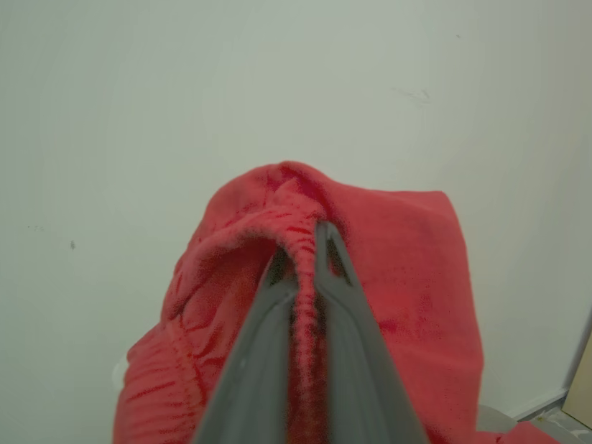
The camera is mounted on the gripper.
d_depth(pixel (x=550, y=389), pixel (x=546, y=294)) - 152 millimetres.
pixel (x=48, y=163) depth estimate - 350 millimetres.
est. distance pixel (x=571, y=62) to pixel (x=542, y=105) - 119 millimetres.
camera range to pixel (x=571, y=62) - 700 millimetres.
